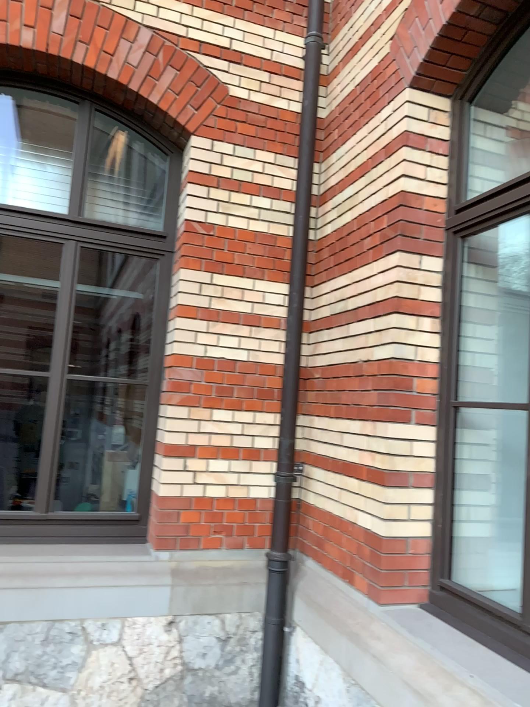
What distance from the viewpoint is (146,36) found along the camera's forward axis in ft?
11.0

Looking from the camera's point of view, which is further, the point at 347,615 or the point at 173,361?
the point at 173,361

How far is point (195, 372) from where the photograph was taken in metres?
3.34

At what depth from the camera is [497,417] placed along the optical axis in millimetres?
2869

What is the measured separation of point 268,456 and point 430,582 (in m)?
1.15

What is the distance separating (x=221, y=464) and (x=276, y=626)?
3.01 feet

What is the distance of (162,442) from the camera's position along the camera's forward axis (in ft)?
10.6

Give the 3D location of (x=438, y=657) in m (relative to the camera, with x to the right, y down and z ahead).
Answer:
(0.62, 1.10, 2.08)

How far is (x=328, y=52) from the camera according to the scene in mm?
3600

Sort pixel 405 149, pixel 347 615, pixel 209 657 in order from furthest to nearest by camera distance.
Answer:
1. pixel 209 657
2. pixel 405 149
3. pixel 347 615

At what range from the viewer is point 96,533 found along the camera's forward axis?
10.7 feet

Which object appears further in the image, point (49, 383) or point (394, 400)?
point (49, 383)

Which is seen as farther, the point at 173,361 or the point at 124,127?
the point at 124,127

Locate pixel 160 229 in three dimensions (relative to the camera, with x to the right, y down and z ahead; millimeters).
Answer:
(-636, -714, 3594)

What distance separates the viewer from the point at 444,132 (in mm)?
2746

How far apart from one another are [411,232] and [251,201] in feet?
3.69

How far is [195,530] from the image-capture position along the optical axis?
3256mm

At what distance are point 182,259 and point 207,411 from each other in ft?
2.89

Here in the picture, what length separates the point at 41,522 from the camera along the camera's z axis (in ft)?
10.5

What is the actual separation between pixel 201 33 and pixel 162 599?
3207 mm

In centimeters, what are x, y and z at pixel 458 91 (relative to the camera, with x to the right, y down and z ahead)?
(90, -119, 273)

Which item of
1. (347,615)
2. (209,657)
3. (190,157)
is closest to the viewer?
(347,615)

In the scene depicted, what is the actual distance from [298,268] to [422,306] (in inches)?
37.6
